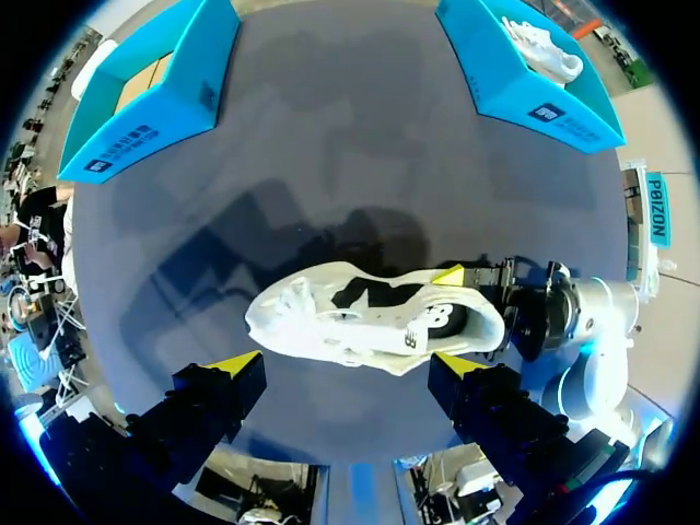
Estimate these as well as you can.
### distance camera the shoe seen at (372, 323)
Roughly is fine. Spell it out.
Twenty centimetres

### Which is the more faraway one, pixel (424, 389) or pixel (266, 159)?
Pixel (424, 389)

### What's the range from the camera to pixel (258, 226)? Roughly is fine. Spell it out.
Twenty-nine centimetres

